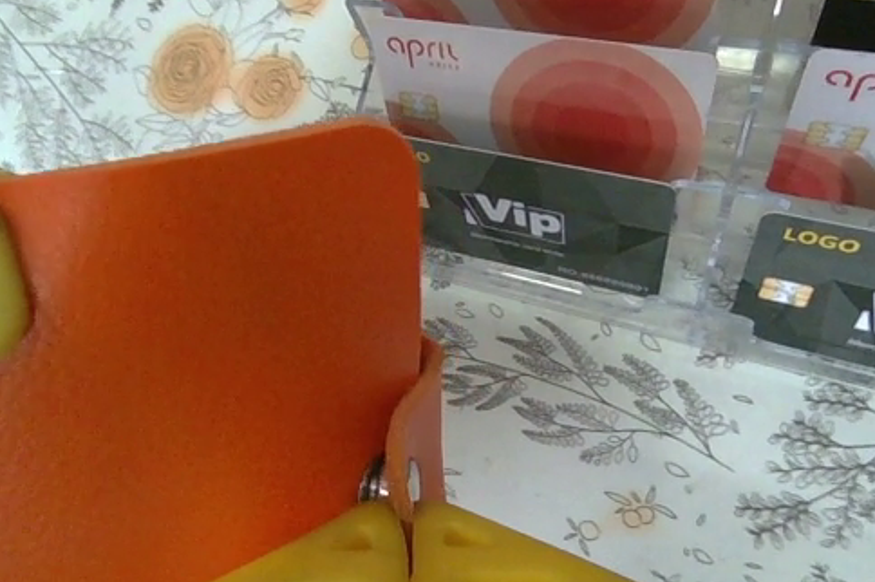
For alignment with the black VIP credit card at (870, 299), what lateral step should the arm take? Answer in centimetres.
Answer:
Maybe 10.9 centimetres right.
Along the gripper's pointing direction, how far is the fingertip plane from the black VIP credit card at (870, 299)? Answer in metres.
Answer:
It's 0.076 metres.
